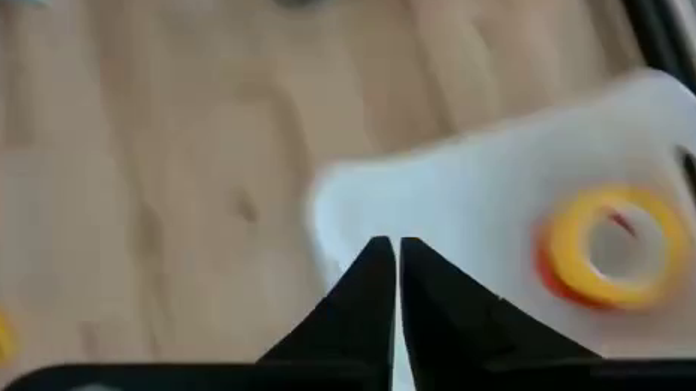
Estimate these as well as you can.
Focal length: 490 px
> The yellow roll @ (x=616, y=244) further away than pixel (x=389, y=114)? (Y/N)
N.
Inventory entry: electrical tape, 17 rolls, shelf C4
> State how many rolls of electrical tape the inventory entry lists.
17 rolls
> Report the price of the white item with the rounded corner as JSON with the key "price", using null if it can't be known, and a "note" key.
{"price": null, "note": "The photo doesn't show what it cost."}
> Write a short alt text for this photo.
Blurry wrist-camera view of a wooden tabletop
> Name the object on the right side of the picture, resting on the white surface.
a yellow and red ring, like a roll of tape
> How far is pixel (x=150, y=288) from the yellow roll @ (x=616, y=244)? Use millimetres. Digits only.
279
